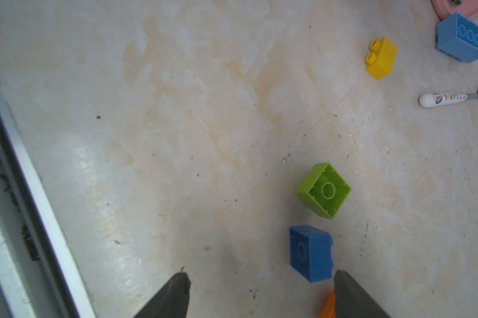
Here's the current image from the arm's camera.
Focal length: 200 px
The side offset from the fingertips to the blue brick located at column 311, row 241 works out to 1.3 inches to the right.
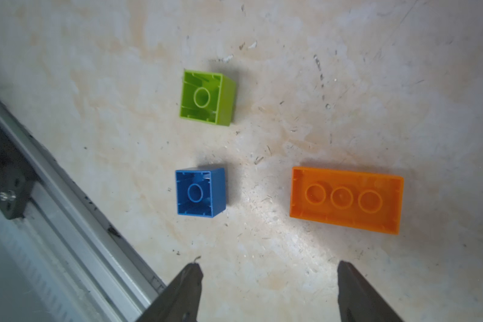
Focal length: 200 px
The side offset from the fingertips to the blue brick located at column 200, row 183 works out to 2.0 inches to the left.
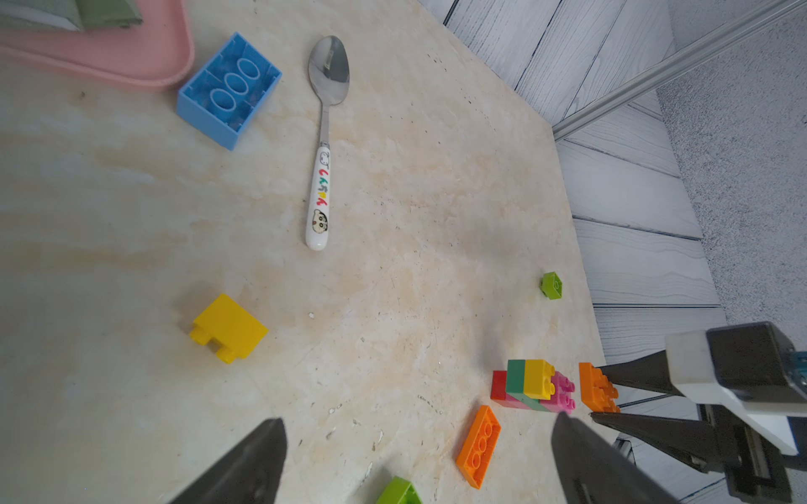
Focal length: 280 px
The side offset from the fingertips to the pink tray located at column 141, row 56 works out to 6.1 inches to the left.
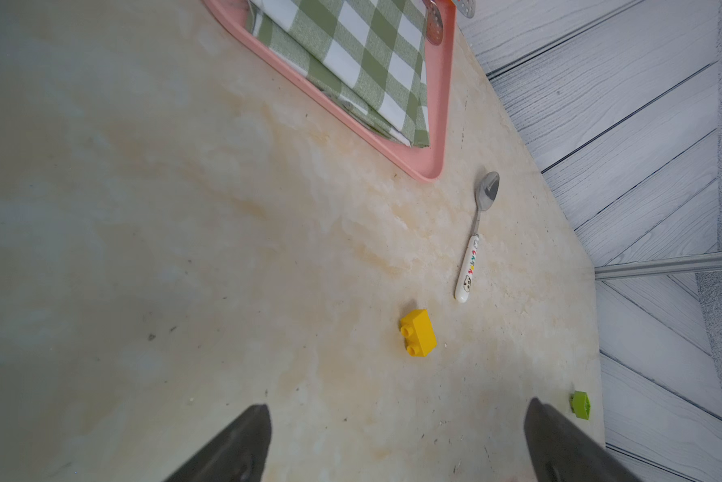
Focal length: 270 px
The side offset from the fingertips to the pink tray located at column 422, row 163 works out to 1.2 inches to the right.
